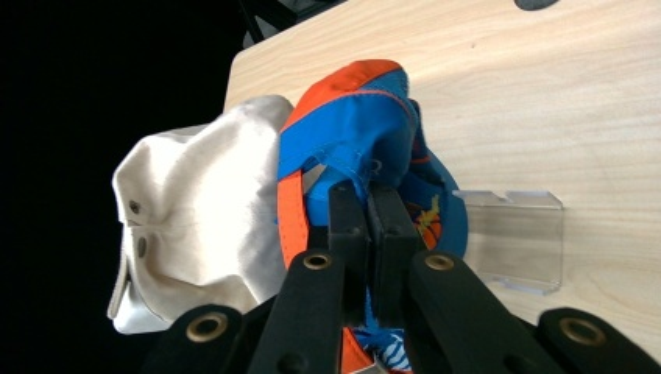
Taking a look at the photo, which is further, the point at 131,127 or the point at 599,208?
the point at 131,127

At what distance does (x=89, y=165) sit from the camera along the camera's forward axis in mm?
1042

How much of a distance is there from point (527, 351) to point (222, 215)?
0.20 metres

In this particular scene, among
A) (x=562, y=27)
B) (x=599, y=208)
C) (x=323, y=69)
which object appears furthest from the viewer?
(x=323, y=69)

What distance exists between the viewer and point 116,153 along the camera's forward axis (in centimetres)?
110.4

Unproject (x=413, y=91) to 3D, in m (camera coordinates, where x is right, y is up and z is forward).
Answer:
(0.095, 0.108, 0.382)

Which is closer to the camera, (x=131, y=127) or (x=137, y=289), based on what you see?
(x=137, y=289)

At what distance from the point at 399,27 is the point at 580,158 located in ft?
0.82

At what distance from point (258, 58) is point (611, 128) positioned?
532 millimetres

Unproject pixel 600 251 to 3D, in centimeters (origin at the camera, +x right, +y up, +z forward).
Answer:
(20.0, -4.8, 24.8)

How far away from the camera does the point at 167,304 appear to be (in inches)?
8.25

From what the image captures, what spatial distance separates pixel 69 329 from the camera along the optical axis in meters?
1.00

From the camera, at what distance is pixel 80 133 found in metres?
1.02

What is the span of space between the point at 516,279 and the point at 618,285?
65mm

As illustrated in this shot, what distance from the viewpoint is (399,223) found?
0.08 metres

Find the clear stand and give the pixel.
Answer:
(515, 237)

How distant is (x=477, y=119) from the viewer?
1.074ft

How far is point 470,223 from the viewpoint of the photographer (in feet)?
1.03
